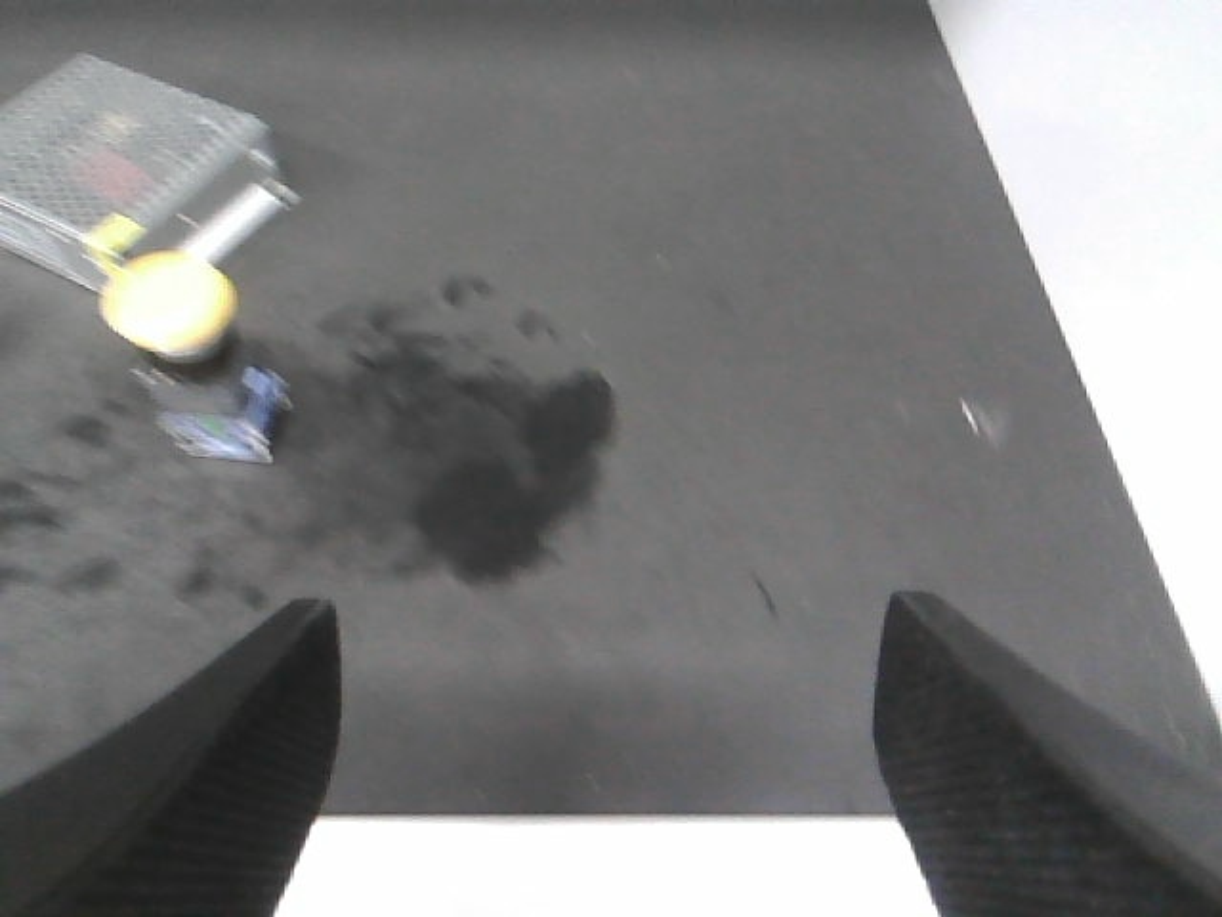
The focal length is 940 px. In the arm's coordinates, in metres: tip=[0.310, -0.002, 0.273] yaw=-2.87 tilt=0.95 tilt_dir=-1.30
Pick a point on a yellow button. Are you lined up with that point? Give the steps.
Yellow button: at (172, 304)
Going straight down, the gripper lands at: (595, 881)
Error right in the picture ≈ -0.146 m
Error up in the picture ≈ 0.170 m
Picture right, in the arm's axes = (cos(yaw), sin(yaw)) = (cos(-2.87), sin(-2.87)) = (-0.963, -0.268)
Picture up, in the arm's axes = (-sin(yaw), cos(yaw)) = (0.268, -0.963)
Move = error right · picture right + error up · picture up = -0.146 · (-0.963, -0.268) + 0.170 · (0.268, -0.963) = (0.186, -0.125) m
Goal = tip + move = (0.310, -0.002) + (0.186, -0.125) = (0.496, -0.127) m
Distance to move = √(0.186² + (-0.125)²) = 0.224 m
Lined up (within 0.02 m)? 0.224 ≥ 0.02, so no
